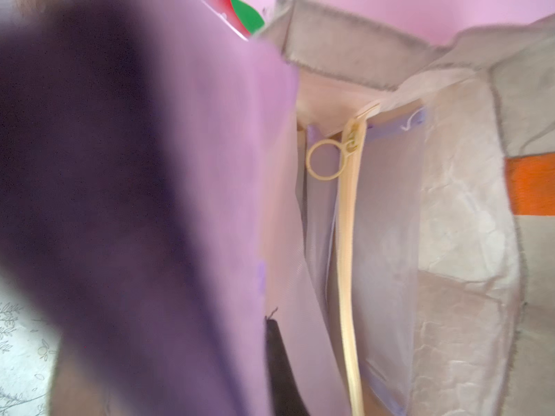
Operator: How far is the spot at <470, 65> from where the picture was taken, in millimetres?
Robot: 133 mm
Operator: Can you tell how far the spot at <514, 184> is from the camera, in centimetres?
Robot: 16.1 cm
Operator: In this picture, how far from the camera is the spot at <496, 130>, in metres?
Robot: 0.152 m
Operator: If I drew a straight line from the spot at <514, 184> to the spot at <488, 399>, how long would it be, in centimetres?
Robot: 13.4 cm
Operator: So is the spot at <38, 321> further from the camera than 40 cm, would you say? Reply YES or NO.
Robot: NO
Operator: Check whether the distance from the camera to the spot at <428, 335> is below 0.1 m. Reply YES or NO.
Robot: NO
